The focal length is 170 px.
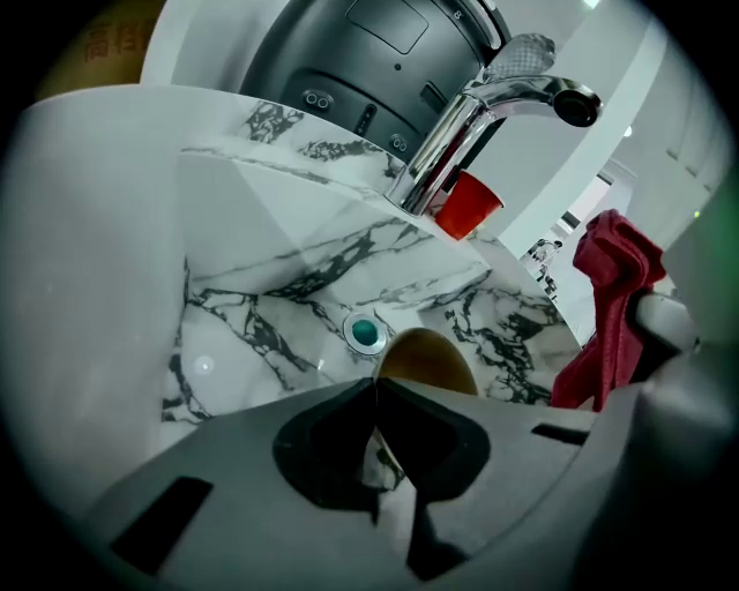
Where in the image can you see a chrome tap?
[490, 109]

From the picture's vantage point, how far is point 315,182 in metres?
0.107

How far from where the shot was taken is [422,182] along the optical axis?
0.154m

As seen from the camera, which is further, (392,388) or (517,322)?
(517,322)

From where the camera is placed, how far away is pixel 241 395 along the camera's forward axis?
0.362 feet

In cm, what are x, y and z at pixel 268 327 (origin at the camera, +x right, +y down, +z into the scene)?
(-10.0, 3.3, 15.8)

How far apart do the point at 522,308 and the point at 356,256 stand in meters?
0.258

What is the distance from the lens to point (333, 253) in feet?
0.520

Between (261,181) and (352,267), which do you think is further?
(352,267)

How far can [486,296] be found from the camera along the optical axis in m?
0.271

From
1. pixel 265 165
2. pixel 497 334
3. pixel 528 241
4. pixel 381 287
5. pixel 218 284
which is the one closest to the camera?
pixel 265 165

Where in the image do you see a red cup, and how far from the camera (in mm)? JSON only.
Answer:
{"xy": [469, 204], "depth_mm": 186}

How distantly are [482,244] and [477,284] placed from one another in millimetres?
77

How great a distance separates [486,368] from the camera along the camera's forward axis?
25.0cm

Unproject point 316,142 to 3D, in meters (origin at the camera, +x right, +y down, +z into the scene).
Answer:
(-0.052, -0.150, 0.138)

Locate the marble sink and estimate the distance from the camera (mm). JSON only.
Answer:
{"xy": [255, 254], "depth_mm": 135}

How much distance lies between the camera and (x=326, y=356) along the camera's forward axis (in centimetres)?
17.1

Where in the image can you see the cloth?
(609, 294)

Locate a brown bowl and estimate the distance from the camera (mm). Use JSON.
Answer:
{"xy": [431, 357], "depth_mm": 161}

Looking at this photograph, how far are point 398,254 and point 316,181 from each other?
106 mm

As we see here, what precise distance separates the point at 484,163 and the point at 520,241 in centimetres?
24.8

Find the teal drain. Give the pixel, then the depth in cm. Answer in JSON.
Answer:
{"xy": [364, 333], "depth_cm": 21.8}

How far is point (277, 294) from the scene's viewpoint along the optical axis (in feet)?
0.592
